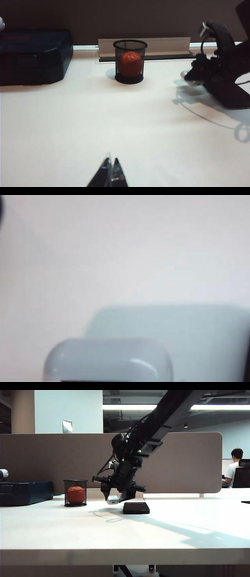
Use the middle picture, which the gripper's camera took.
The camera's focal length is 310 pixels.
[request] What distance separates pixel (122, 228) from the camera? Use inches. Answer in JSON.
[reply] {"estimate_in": 6.9}
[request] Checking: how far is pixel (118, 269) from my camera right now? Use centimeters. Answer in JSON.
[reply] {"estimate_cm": 16.5}
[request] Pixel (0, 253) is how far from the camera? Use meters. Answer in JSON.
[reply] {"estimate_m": 0.191}
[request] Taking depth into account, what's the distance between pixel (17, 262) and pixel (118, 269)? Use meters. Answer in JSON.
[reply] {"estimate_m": 0.063}
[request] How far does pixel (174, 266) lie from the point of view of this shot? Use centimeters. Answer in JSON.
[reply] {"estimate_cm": 15.7}
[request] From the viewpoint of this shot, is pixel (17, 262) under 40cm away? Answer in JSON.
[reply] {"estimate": true}
